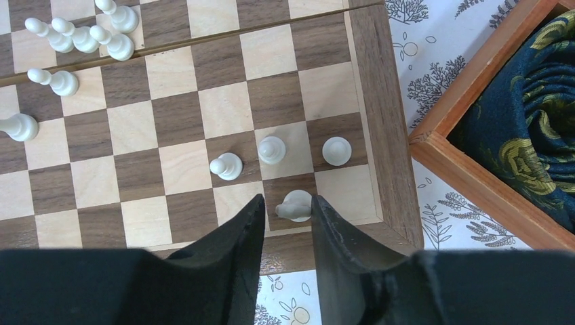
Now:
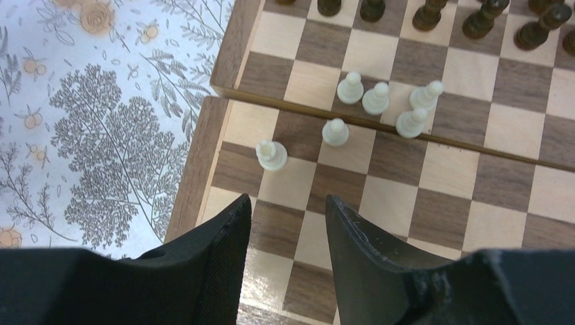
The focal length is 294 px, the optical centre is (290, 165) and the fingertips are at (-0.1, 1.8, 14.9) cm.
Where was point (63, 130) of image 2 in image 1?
out of view
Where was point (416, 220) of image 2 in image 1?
[160, 129]
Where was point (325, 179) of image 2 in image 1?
[75, 127]
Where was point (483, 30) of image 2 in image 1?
out of view
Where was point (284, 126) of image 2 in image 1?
[25, 96]
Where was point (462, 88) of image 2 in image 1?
out of view
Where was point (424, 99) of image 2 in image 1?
[115, 18]
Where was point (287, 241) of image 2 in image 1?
[66, 195]
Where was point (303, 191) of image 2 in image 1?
[62, 146]
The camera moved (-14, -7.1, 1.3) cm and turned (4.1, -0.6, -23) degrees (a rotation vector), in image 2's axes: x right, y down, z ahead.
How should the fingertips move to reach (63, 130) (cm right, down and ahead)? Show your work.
In image 1: out of view, so can't triangulate
Estimated depth ≈ 22.8 cm
Right of the camera ≈ -17.8 cm
Down from the camera ≈ -2.8 cm
Offset = (right, down, depth) - fingertips = (-17.8, -2.8, 22.8) - (-0.1, 1.8, 14.9) = (-17.7, -4.6, 7.9) cm
Would the fingertips close on that exact spot? no
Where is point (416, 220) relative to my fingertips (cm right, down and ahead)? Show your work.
In image 1: (160, 129)
Lens distortion: small
With the camera's turn undone = (160, 129) rotated by (-4.1, 0.6, 23) degrees = (185, 103)
Shift in x = 185 - 416 = -231 px
Pixels from centre = 185 - 290 = -105 px
Depth = (focal length * move right - pixels from centre * move ahead) / shift = (294 * (-14) - (-105) * 1.3) / (-231) = (-4116 - (-136.5)) / (-231) = -3979.5 / (-231) = 17.2 cm
Right of the camera = (x - centre x) * depth / focal length = (416 - 290) * 17.2 / 294 = 7.4 cm
Down from the camera = (y - centre y) * depth / focal length = (220 - 165) * 17.2 / 294 = 3.2 cm
Offset = (right, down, depth) - fingertips = (7.4, 3.2, 17.2) - (-0.1, 1.8, 14.9) = (7.5, 1.4, 2.3) cm
Would the fingertips close on that exact spot? no
